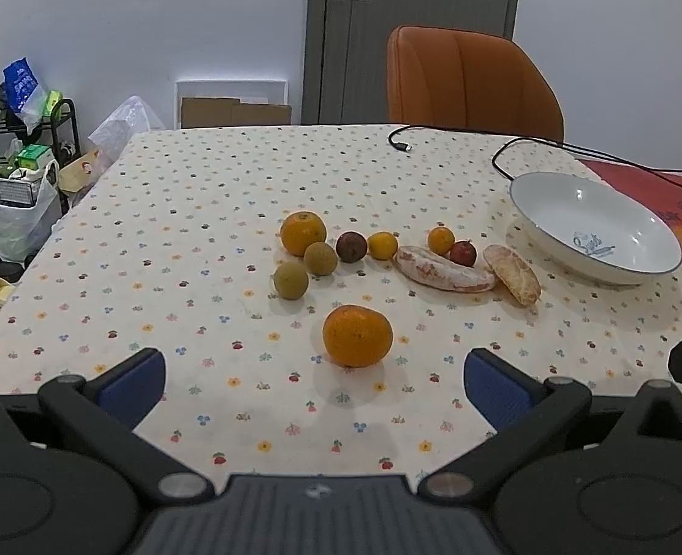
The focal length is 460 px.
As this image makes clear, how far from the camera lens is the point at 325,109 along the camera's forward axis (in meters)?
1.826

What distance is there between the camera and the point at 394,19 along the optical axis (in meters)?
1.633

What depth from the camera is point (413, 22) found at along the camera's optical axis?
1.648 meters

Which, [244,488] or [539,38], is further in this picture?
[539,38]

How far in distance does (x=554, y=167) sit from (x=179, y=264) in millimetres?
568

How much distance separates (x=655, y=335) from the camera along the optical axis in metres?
0.335

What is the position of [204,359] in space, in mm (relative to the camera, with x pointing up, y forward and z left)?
(-54, 286, 88)

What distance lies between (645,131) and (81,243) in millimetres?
1366

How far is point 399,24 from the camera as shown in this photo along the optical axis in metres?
1.647

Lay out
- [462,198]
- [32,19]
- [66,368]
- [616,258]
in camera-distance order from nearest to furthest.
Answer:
[66,368], [616,258], [462,198], [32,19]

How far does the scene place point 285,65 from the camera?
1.704 meters

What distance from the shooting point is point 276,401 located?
0.871 ft

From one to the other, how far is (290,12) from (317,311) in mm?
1639

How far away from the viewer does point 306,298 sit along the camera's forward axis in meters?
0.347

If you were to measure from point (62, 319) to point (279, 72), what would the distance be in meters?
1.664

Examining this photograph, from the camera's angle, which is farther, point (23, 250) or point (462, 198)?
point (23, 250)

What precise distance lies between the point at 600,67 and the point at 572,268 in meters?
1.229

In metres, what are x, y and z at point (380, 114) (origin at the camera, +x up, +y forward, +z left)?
(0.694, 1.871, -0.173)

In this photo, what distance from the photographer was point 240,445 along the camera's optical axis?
23.7 centimetres

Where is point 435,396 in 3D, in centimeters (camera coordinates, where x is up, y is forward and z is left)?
(-7.5, 27.8, -6.0)

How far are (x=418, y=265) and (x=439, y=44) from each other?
2.080 feet

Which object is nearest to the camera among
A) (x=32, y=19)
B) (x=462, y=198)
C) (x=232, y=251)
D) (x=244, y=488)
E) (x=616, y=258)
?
(x=244, y=488)
